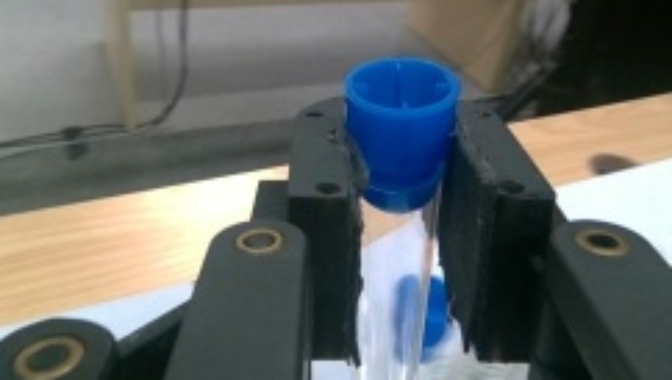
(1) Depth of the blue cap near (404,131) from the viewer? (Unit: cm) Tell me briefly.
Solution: The camera is 10 cm from the blue cap near (404,131).
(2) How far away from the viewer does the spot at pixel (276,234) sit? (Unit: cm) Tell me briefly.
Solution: I'd say 8 cm.
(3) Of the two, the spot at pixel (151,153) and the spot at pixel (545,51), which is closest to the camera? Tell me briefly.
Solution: Looks like the spot at pixel (151,153).
